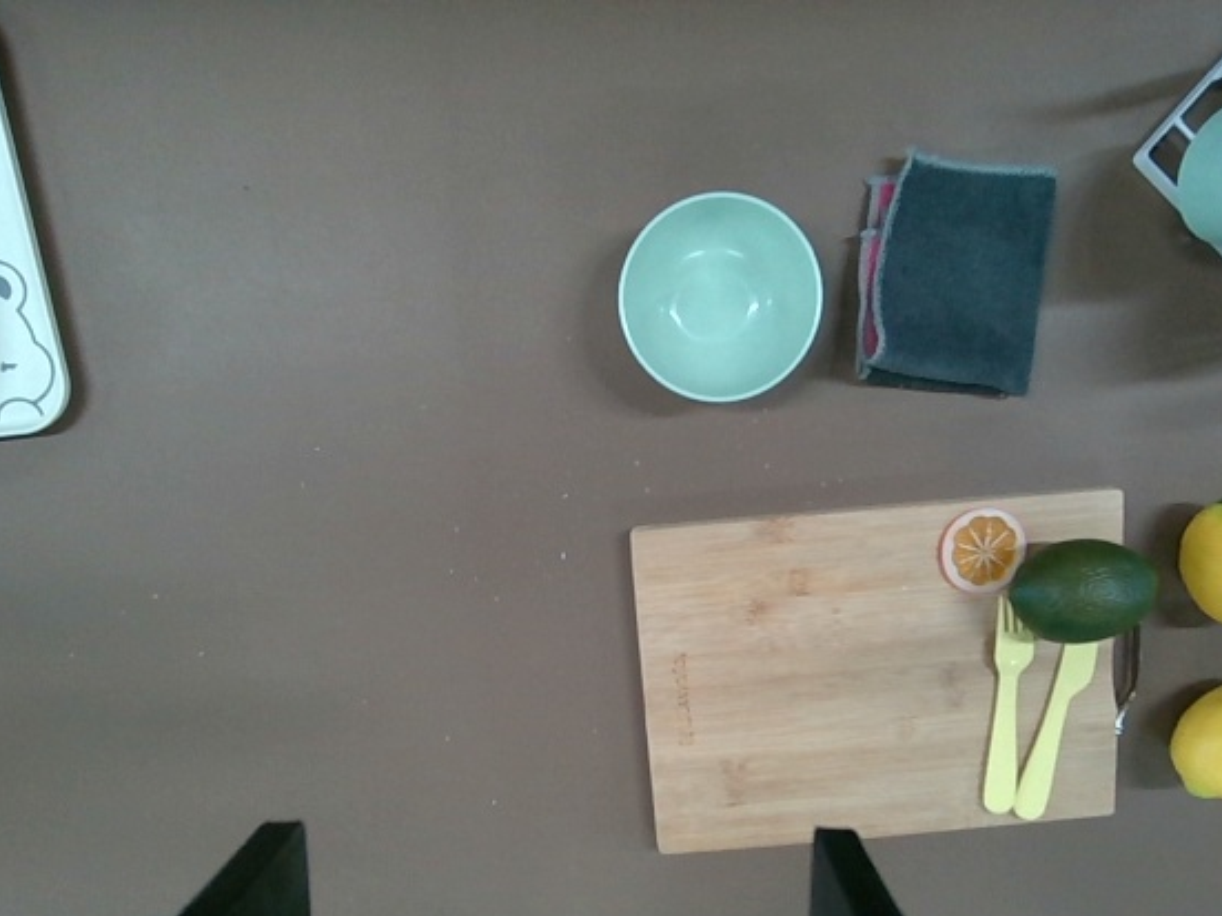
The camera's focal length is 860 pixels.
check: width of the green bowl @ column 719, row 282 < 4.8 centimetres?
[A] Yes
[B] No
[B] No

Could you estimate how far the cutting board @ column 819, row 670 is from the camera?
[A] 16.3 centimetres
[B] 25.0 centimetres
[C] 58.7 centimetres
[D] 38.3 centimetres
[C] 58.7 centimetres

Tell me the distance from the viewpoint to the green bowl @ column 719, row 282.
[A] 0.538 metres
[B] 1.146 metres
[A] 0.538 metres

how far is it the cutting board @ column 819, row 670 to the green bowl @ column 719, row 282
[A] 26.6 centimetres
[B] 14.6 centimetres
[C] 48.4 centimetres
[A] 26.6 centimetres

